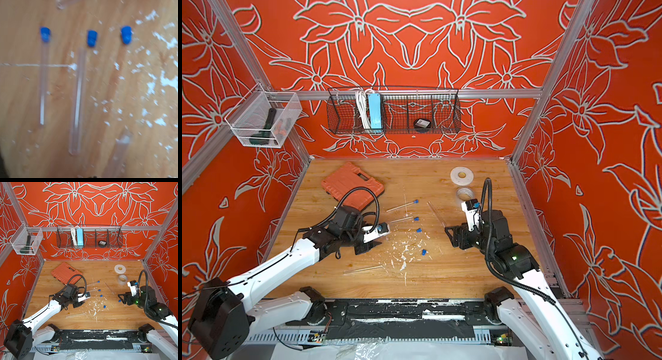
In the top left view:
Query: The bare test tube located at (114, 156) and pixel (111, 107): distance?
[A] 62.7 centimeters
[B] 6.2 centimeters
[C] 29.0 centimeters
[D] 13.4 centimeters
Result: B
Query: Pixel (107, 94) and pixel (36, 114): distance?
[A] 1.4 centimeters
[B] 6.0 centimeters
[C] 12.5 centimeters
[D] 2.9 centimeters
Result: C
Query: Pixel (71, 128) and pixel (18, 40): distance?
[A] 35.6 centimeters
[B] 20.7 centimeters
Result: B
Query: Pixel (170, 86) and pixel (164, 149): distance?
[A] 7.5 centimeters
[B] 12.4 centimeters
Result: A
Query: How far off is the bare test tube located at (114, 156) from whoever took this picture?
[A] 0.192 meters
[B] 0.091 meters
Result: A
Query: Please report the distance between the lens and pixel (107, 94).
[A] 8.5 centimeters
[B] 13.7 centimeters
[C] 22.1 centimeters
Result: C
